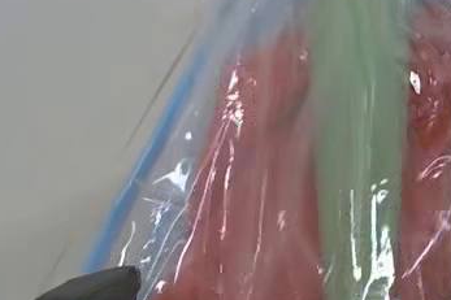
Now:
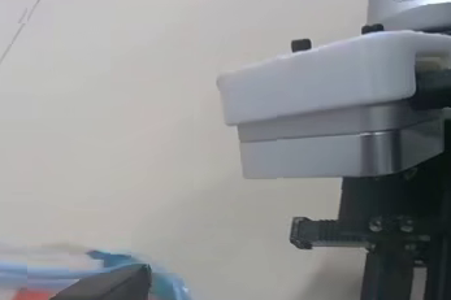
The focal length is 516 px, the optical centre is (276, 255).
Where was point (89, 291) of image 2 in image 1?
on the gripper
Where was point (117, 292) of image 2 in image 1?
on the gripper
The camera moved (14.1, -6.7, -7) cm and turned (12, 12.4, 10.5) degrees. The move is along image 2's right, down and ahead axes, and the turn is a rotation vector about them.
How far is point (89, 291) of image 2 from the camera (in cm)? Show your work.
In image 1: it moves with the camera, so can't triangulate
Depth by eye ≈ 7.9 cm
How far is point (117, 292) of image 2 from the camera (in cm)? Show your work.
In image 1: it moves with the camera, so can't triangulate
Depth by eye ≈ 8.2 cm
